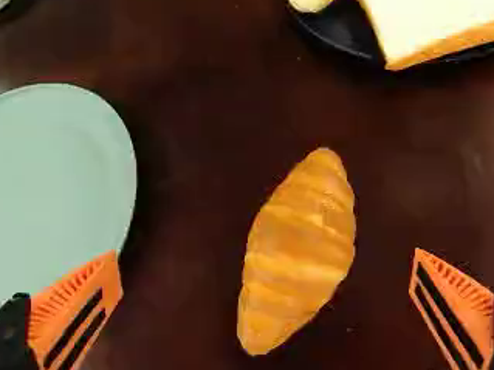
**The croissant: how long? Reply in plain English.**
That's around 5.0 inches.

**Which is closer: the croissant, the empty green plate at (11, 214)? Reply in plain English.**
Pretty sure it's the croissant.

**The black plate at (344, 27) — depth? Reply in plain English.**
That's 12.6 inches.

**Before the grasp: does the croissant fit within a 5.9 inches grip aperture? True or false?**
true

